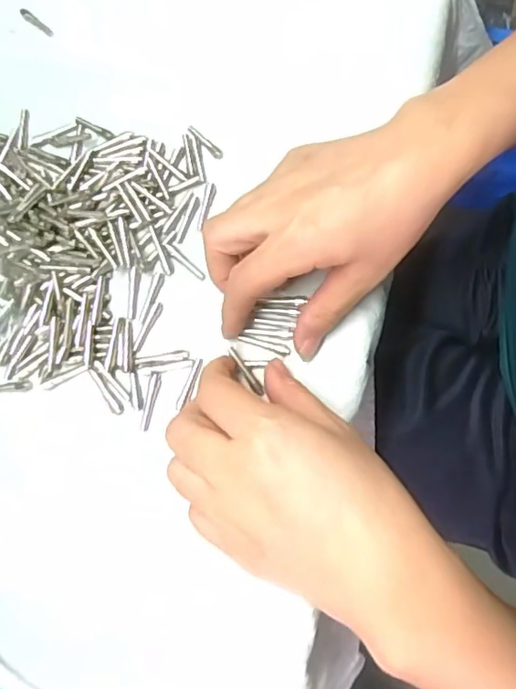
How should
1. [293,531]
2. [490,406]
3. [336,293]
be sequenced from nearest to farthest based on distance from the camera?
[293,531]
[336,293]
[490,406]

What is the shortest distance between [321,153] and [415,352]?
0.606 ft

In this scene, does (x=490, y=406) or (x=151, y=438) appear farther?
(x=490, y=406)

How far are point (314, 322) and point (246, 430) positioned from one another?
0.234ft

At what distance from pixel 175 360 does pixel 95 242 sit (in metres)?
0.08

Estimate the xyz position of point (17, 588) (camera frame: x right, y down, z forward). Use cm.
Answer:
(-11.6, 11.7, 32.1)

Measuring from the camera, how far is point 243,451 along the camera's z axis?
24.0 cm

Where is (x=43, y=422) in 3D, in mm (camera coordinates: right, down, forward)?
(-113, 38, 329)

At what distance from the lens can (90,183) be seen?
333 millimetres

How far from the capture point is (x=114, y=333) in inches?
12.79

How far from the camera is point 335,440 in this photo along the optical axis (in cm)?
24.5

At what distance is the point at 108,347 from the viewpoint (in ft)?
1.06

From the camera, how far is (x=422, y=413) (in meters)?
0.39

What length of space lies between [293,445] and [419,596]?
0.07m

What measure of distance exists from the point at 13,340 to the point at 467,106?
0.27 m

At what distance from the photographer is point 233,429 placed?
25.3cm

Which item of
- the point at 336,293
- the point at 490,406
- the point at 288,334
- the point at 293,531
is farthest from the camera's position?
the point at 490,406

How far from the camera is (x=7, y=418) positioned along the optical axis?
1.095 ft

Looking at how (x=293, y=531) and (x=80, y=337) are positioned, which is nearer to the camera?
(x=293, y=531)

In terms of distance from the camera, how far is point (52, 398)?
0.33m

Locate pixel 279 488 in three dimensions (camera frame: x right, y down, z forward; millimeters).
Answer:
(10, 55, 233)

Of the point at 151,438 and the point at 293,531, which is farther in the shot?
the point at 151,438

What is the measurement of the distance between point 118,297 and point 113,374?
4.3 centimetres
